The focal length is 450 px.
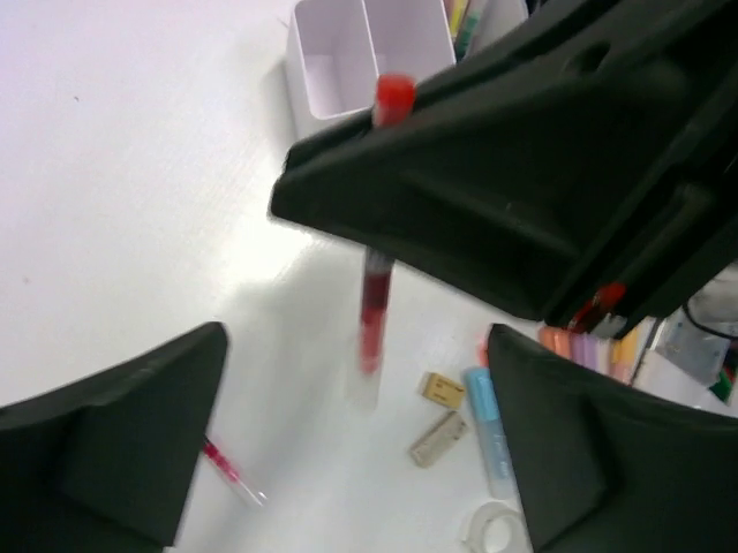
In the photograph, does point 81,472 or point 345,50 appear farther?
point 345,50

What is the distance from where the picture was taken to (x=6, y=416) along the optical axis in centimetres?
7.6

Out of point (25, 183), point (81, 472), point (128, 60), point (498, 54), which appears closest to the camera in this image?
point (81, 472)

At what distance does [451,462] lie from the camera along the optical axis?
398 mm

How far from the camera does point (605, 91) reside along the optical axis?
0.295ft

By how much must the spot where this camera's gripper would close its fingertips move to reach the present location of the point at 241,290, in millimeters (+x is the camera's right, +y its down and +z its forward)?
(-99, -10, 212)

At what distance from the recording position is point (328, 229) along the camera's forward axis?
4.93 inches

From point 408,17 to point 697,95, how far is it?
0.324 meters

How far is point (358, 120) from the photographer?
0.120 m

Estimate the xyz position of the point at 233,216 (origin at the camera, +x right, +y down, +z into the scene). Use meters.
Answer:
(-0.113, -0.054, 0.365)

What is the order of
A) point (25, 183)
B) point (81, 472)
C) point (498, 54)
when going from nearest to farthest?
point (81, 472) < point (498, 54) < point (25, 183)

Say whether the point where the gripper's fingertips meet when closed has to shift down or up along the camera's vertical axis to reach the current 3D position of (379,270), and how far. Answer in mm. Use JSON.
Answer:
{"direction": "up", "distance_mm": 20}

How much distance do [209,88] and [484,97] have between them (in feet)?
1.101

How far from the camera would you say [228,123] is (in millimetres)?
371

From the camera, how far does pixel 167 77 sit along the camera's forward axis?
361 millimetres

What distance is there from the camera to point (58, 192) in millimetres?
330

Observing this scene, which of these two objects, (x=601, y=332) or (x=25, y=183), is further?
(x=25, y=183)

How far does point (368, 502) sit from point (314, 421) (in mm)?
84

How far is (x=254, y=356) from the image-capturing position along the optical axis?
35.9 centimetres

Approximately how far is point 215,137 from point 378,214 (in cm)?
29.6

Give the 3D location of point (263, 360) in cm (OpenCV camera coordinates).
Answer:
(-8.7, 6.2, 36.1)

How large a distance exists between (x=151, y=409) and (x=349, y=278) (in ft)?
0.950

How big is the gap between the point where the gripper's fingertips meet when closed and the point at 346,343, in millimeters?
234

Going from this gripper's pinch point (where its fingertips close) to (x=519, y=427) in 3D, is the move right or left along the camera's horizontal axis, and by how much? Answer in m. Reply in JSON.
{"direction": "right", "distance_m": 0.045}

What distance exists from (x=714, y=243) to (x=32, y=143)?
0.410 m

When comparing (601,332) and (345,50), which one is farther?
(345,50)

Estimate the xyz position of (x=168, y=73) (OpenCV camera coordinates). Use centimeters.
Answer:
(-16.5, -17.0, 36.2)
